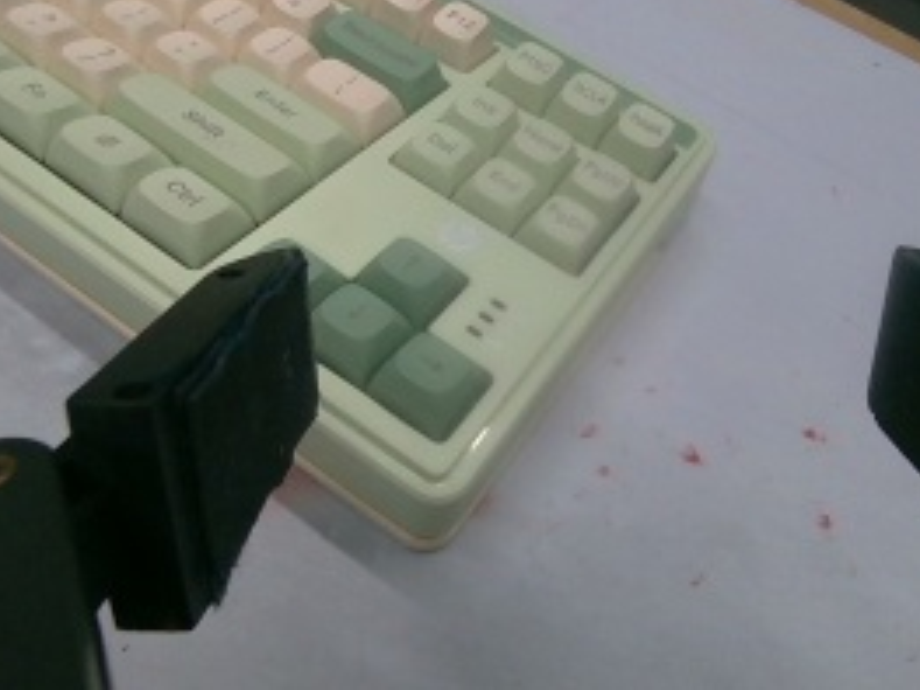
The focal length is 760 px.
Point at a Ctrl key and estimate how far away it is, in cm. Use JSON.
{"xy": [183, 211], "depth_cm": 16.2}
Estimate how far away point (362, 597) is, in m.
0.147
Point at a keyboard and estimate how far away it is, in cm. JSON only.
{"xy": [173, 82], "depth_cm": 19.4}
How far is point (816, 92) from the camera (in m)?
0.354
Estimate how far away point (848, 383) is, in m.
0.228
